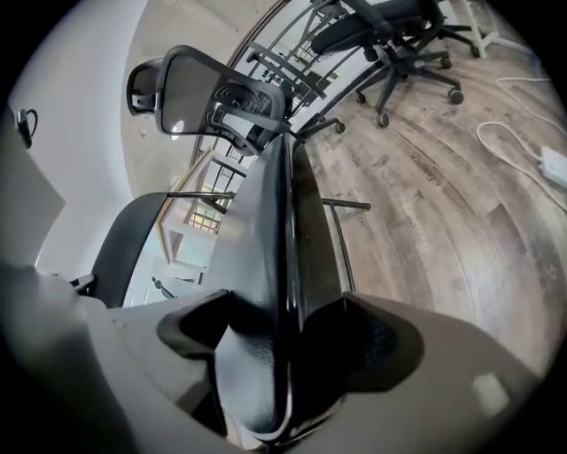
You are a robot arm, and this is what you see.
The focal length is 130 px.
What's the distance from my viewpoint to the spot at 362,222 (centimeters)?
45.4
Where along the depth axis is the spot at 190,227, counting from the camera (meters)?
0.750
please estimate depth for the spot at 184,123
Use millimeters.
529
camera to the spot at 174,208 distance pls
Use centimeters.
74.7
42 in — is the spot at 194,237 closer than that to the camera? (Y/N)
Y
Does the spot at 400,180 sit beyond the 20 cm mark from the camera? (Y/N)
Y
